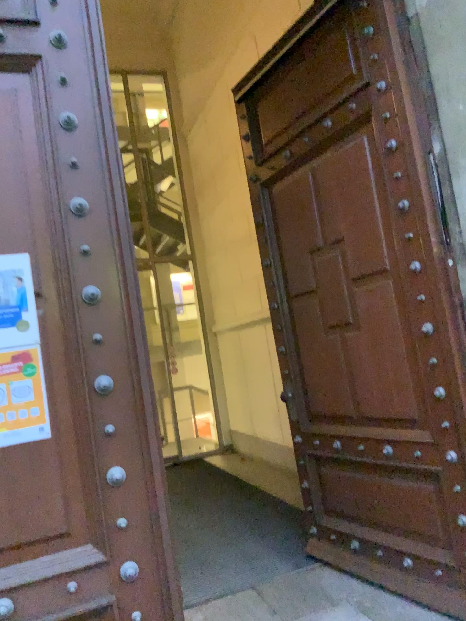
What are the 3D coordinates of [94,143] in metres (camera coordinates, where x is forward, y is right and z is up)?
(1.82, -0.48, 0.56)

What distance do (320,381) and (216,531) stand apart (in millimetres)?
1709

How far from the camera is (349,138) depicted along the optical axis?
2803 mm

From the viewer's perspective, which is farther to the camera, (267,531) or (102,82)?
(267,531)

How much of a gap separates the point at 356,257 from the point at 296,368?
91 cm

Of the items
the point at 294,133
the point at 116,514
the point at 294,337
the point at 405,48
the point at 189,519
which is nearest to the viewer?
the point at 116,514

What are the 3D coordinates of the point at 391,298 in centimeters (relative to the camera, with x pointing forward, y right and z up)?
(267, 82, 3)

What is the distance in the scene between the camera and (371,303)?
2791 mm

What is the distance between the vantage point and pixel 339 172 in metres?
2.89

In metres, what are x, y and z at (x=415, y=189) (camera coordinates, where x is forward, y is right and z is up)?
(2.47, 0.88, 0.55)

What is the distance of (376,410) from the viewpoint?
9.32ft

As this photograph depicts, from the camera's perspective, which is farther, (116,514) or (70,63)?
(70,63)

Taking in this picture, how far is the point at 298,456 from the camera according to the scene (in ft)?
11.3

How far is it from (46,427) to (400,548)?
2.06 m

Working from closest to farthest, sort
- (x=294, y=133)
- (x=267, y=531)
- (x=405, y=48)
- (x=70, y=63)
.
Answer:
1. (x=70, y=63)
2. (x=405, y=48)
3. (x=294, y=133)
4. (x=267, y=531)

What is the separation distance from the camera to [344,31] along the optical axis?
109 inches

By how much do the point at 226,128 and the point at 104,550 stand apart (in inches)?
122

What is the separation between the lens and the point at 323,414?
325 cm

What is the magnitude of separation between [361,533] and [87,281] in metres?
2.26

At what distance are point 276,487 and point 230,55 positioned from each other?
3.67m

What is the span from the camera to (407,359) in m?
2.60

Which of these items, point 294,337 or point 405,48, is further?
point 294,337

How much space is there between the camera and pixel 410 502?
269cm
